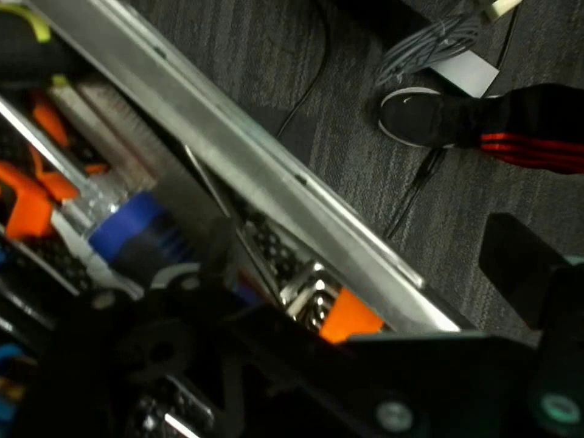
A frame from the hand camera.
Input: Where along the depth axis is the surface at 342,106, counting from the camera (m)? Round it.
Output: Around 1.02 m.
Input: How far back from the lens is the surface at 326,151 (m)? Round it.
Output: Approximately 1.03 m.
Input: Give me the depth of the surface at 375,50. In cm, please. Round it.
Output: Somewhere near 99 cm.
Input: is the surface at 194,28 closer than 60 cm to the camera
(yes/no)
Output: No
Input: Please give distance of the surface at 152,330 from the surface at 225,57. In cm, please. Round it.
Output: They're about 101 cm apart.
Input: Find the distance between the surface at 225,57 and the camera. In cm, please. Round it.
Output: It's 102 cm away.
